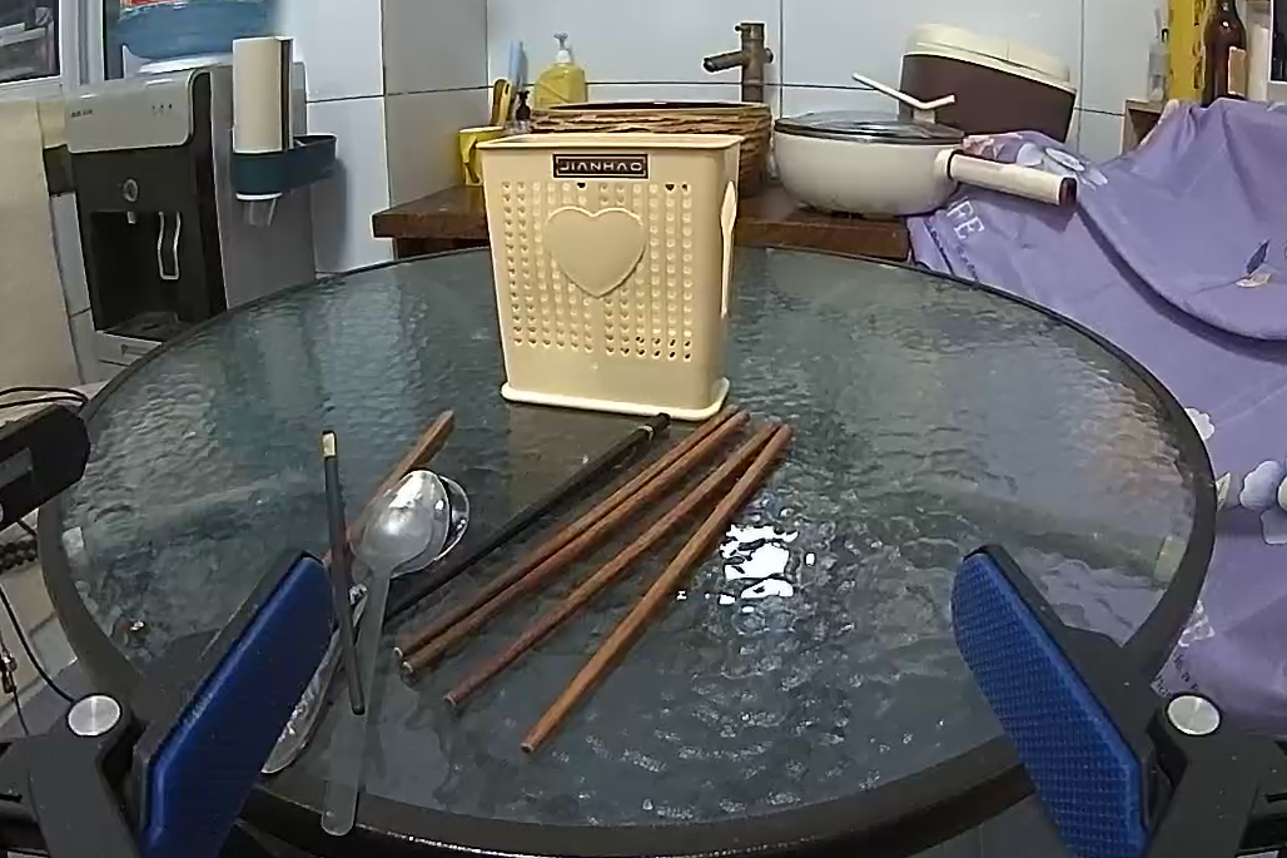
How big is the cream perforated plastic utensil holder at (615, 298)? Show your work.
True span ≈ 16.2 cm
Opposite edges: (598, 411), (611, 133)
Apparent span = √((611 − 598)² + (411 − 133)²) = 278 px
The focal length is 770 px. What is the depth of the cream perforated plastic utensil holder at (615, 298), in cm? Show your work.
Distance = focal length × true span / apparent span = 770 × 16.2 / 278 = 44.9 cm
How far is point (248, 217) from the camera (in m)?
1.030
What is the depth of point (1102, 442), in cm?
39.5
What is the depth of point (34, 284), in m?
0.966
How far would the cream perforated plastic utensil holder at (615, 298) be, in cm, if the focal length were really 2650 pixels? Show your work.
Distance = focal length × true span / apparent span = 2650 × 16.2 / 278 = 154.4 cm
